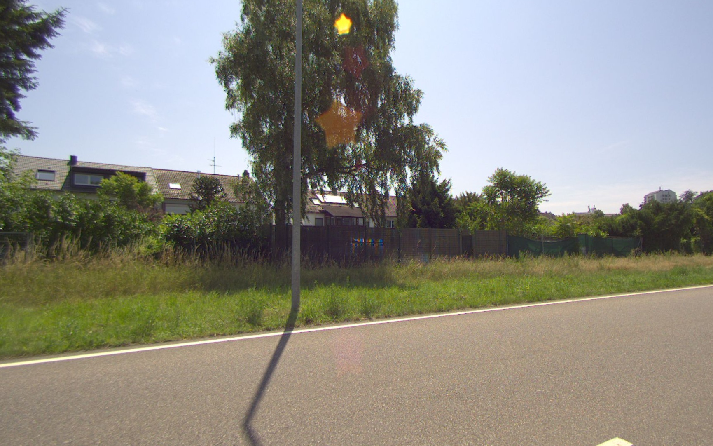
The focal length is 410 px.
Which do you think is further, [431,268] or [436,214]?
[436,214]

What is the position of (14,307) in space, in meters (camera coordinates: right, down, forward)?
(-6.01, 1.42, 7.16)

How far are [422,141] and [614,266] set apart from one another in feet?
31.4

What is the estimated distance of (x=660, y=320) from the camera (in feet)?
23.1

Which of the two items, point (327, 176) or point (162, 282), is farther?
point (327, 176)

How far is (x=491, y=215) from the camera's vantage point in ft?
87.2

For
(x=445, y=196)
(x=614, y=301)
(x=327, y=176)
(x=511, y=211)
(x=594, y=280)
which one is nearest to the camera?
(x=614, y=301)

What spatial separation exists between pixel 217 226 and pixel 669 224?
35276mm

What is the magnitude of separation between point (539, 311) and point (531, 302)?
3.83 ft

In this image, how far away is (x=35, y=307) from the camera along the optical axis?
23.8 ft

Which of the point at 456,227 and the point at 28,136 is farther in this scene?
the point at 456,227

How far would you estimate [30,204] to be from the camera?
14984 mm

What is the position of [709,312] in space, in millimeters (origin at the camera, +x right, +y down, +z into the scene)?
(6921, 1677, 7878)

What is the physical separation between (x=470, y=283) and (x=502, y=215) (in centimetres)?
1703

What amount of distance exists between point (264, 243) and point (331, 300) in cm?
1145

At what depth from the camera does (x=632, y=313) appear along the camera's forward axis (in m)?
7.65

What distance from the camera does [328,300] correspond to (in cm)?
729

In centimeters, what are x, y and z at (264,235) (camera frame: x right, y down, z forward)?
(-415, 54, 1833)

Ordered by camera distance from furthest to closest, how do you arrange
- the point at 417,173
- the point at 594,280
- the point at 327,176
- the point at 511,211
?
the point at 511,211, the point at 327,176, the point at 417,173, the point at 594,280

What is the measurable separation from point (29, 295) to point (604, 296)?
12597mm

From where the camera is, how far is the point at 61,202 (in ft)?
47.9

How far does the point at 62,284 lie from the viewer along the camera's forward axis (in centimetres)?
836

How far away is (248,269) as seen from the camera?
11.2 metres
